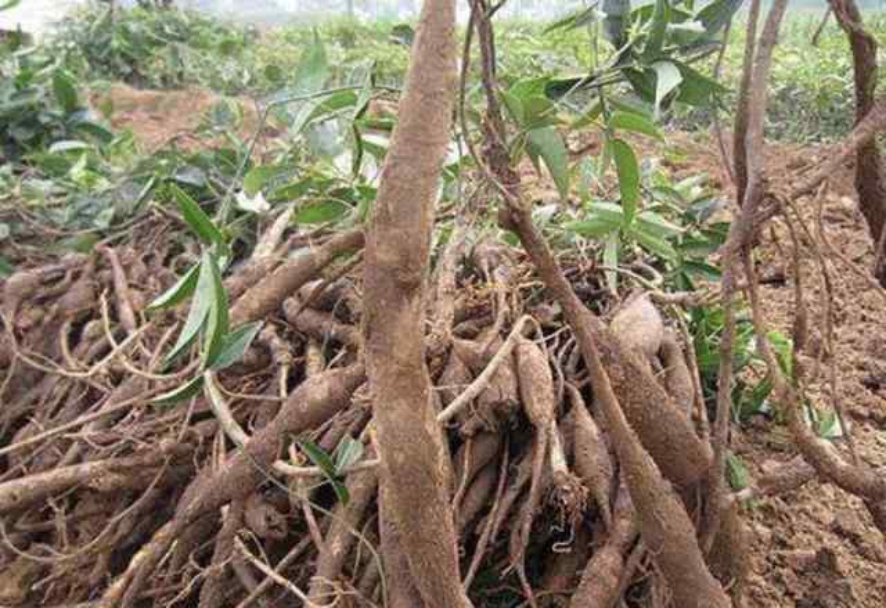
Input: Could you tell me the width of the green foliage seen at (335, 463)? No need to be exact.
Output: approx. 0.04 m
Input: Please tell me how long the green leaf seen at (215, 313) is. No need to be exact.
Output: approx. 0.09 m
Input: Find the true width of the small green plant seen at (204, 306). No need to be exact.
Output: approx. 0.10 m
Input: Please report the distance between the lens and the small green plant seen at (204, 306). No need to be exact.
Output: approx. 1.03 m
